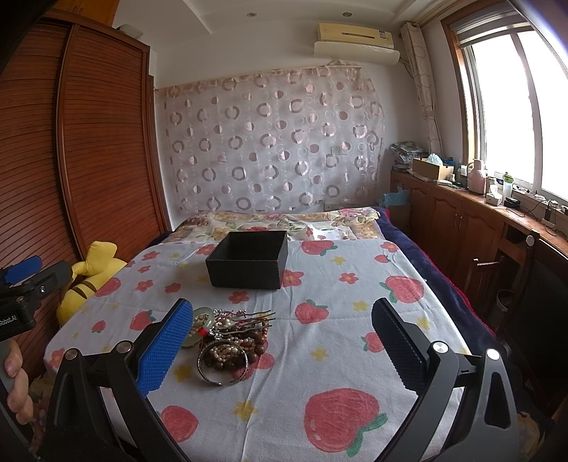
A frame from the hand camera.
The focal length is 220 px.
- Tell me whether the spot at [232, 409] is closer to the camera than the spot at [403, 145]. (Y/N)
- Y
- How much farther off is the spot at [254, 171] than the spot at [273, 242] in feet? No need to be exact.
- 5 feet
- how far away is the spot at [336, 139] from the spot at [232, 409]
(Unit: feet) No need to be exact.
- 7 feet
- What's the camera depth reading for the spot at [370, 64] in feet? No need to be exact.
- 5 feet
